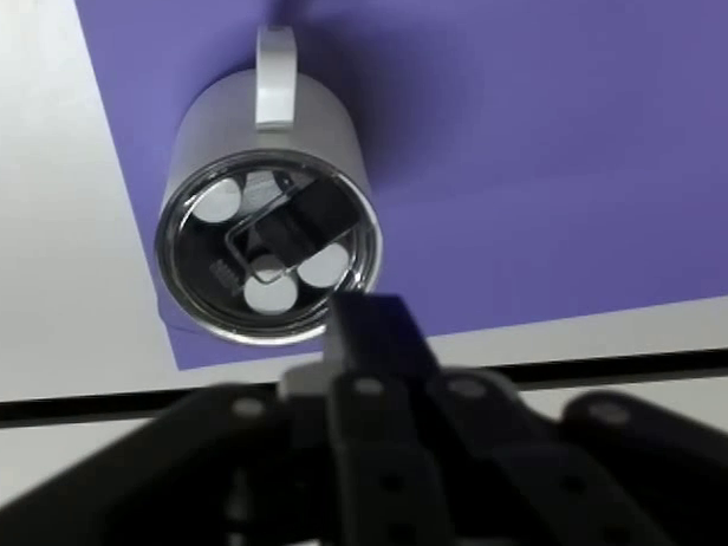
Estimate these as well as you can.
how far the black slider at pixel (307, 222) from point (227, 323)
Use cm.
Around 5.3 centimeters
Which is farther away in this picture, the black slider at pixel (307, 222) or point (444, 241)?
Point (444, 241)
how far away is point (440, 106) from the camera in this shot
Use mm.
Around 403 millimeters
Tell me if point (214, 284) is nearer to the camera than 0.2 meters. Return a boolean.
False
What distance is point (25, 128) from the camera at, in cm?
Around 38.7 centimeters
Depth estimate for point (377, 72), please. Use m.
Around 0.391 meters
